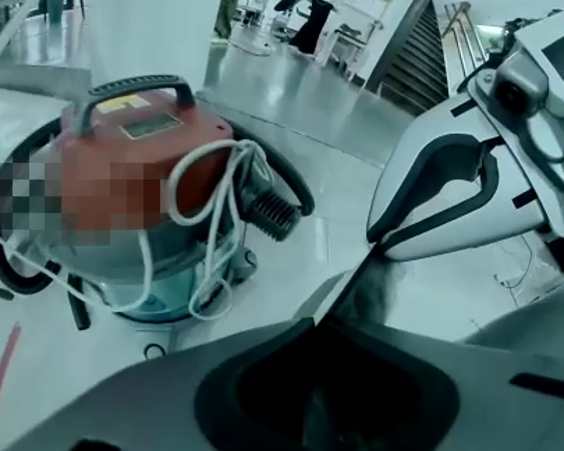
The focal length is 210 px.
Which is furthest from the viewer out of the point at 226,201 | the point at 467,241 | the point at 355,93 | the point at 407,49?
the point at 407,49

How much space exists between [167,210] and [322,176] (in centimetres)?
41.3

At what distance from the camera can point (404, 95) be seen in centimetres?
196.0

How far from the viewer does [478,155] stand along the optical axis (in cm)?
9.2

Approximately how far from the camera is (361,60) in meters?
1.73

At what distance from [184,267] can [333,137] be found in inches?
24.59

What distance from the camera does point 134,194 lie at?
165 millimetres

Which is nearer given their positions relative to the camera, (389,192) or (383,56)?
(389,192)

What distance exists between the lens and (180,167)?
0.576 ft

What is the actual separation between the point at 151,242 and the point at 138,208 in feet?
0.14

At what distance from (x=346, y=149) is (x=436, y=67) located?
327.7 cm

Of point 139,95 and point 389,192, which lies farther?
point 139,95

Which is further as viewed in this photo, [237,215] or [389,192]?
[237,215]

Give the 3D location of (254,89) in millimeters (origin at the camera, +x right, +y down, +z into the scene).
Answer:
(-119, -519, 722)

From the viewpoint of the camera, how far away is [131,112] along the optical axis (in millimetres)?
209

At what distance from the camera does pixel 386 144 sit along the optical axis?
82.6 centimetres

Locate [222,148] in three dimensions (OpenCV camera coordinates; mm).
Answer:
(-65, -82, 215)

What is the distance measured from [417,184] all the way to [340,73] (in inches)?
96.51

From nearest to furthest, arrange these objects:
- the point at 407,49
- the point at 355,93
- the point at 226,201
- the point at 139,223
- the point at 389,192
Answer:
the point at 389,192 → the point at 139,223 → the point at 226,201 → the point at 355,93 → the point at 407,49

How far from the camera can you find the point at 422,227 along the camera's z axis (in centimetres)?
11.1

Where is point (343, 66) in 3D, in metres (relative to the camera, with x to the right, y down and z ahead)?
(0.662, -1.865, 1.995)

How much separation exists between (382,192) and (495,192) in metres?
0.07

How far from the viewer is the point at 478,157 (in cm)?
9.3
